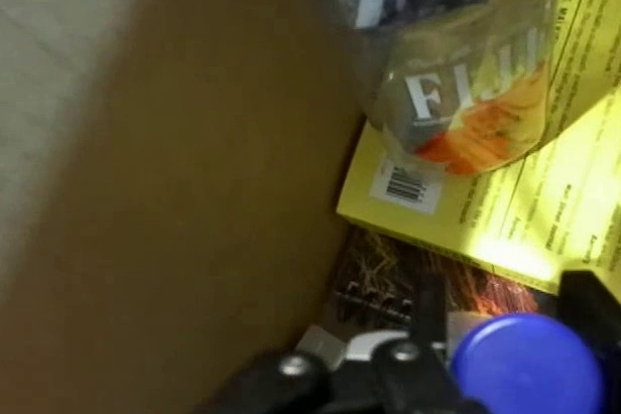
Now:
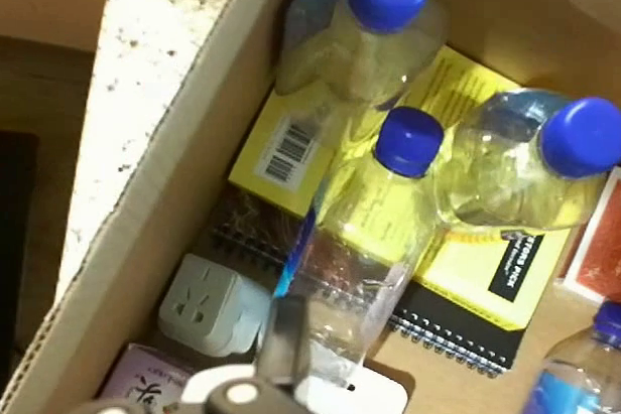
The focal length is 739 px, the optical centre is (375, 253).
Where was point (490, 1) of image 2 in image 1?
out of view
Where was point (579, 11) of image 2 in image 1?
out of view
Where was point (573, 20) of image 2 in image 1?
out of view
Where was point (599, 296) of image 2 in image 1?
out of view
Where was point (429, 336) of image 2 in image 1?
out of view
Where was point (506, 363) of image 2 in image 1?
out of view
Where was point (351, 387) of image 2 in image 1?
out of view
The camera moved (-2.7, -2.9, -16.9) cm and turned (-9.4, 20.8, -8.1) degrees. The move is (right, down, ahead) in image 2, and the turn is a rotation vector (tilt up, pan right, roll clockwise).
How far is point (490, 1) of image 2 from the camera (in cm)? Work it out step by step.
Same point in image 1: out of view, so can't triangulate
Estimated depth ≈ 38.0 cm
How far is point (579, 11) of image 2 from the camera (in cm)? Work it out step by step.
Same point in image 1: out of view, so can't triangulate
Estimated depth ≈ 34.7 cm
